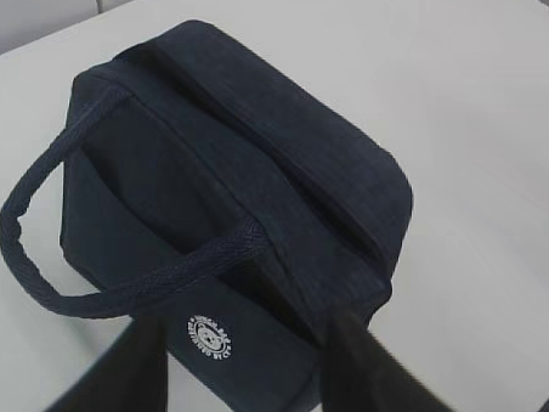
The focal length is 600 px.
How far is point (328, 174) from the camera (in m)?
0.333
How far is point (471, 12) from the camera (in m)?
0.726
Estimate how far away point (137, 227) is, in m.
0.372
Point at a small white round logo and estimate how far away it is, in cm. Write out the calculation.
Location: (211, 334)
Opposite edges: (190, 318), (228, 356)
Size in the image = sqrt((228 - 190)^2 + (356 - 318)^2) = 54 px
True size: about 3.4 cm
Distance from the camera = focal length * true size / size in the image = 600 * 3.4 / 54 = 37.8 cm
